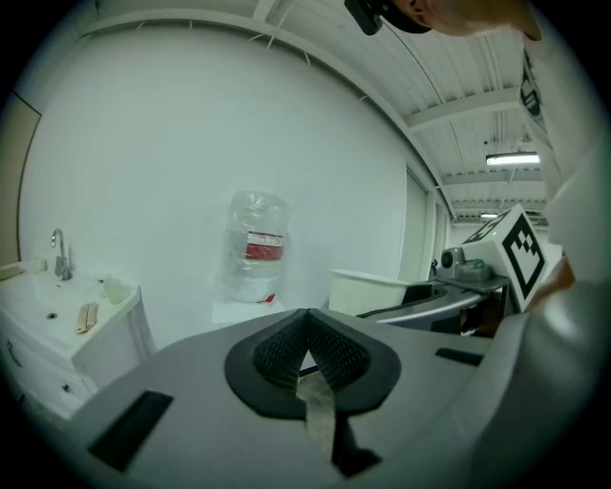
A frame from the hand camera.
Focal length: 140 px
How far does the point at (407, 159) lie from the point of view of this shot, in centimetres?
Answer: About 167.2 cm.
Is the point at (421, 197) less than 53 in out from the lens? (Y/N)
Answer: N.
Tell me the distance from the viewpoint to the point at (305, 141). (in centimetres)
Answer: About 81.8 cm.
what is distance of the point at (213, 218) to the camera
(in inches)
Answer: About 23.7 in.
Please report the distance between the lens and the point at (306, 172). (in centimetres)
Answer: About 83.8 cm.
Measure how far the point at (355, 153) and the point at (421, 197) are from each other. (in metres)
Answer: About 2.310 m.
